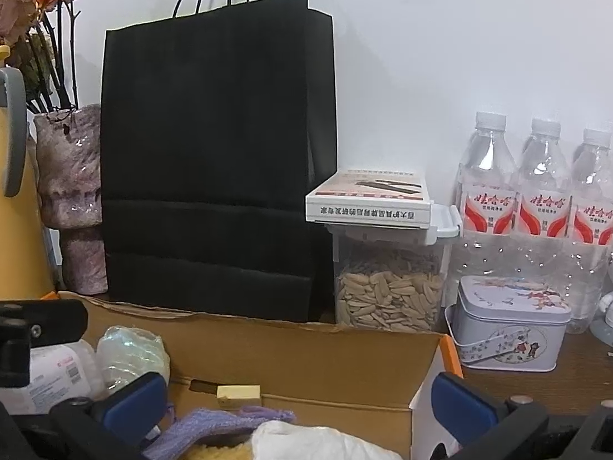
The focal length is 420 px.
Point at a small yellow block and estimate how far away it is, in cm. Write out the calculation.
Pixel: (232, 395)
Endpoints: (217, 398), (260, 396)
Size in pixels = √((260 - 217)² + (398 - 396)²) = 43 px
Real size ≈ 3.1 cm
Depth = focal length · real size / size in pixels = 420 · 3.1 / 43 = 30.3 cm
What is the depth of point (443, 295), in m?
0.360
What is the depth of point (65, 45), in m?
0.481
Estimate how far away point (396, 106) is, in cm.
42.1
